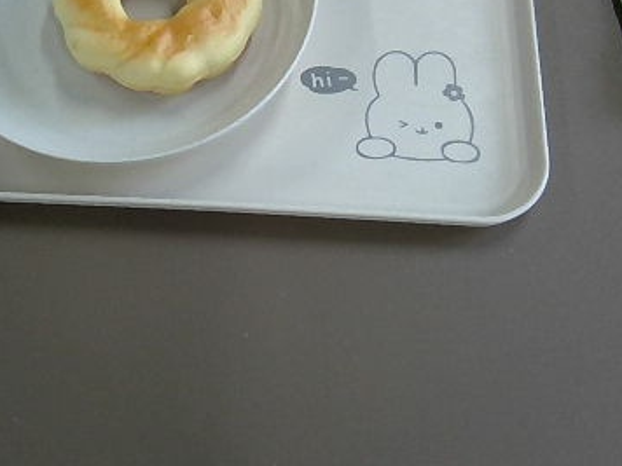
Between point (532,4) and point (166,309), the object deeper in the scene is point (532,4).
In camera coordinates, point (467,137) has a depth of 41 cm.
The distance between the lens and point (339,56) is 42 cm.
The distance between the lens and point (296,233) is 39 cm.
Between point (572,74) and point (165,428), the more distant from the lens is point (572,74).
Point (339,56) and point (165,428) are 21 cm apart.
